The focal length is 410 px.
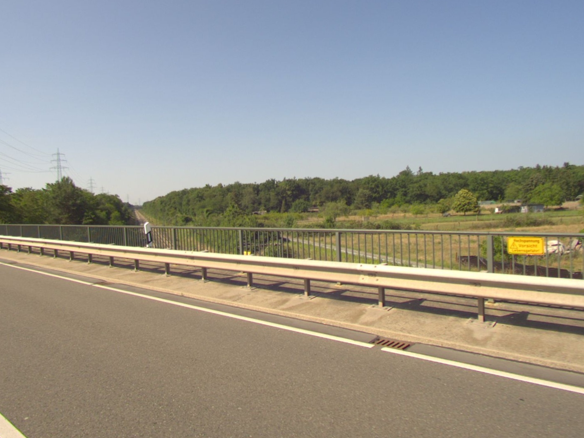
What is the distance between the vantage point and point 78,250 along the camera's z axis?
1247 cm

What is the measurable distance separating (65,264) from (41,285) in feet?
12.2

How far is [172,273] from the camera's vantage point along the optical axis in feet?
34.9

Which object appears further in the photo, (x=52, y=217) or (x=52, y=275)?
(x=52, y=217)

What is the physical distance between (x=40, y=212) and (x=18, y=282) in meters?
68.8

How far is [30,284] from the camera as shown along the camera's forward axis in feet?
33.4

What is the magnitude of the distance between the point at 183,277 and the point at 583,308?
25.8ft

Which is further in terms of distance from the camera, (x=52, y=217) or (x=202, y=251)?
(x=52, y=217)

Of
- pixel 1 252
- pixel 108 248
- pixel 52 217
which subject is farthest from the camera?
pixel 52 217

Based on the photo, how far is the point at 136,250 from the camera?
38.4ft

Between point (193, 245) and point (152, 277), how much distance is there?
1.34 m

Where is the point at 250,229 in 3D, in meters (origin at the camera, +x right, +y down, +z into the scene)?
(-7.93, 1.93, 75.81)

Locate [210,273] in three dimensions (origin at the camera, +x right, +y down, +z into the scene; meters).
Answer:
(-1.61, 1.02, 7.93)

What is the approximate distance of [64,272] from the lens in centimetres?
1198

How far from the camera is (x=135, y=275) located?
1026 centimetres

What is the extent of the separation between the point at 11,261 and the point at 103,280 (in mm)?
8208

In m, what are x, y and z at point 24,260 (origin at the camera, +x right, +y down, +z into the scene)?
(-10.67, 1.62, 15.67)

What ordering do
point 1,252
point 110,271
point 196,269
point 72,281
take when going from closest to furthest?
point 196,269
point 72,281
point 110,271
point 1,252

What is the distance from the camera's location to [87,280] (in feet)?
34.0

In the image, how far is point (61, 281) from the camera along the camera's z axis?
35.6 feet

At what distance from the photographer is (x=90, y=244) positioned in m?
13.7

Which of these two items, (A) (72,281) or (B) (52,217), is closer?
(A) (72,281)

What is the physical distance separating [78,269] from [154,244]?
3256mm
